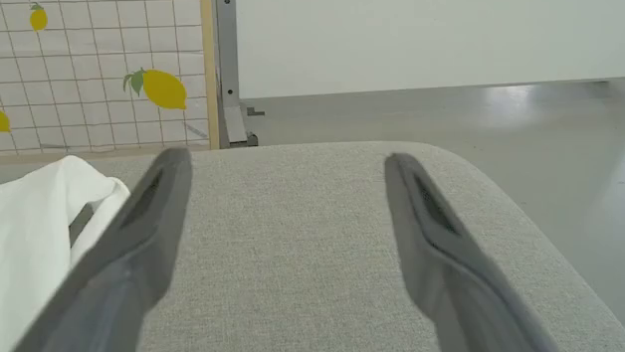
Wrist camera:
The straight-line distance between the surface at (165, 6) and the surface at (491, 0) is seventy-seven centimetres.
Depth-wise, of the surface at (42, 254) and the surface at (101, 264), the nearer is the surface at (101, 264).
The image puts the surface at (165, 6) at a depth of eighty-four centimetres.
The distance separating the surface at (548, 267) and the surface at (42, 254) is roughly thirty-eight centimetres.
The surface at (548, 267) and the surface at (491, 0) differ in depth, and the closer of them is the surface at (548, 267).
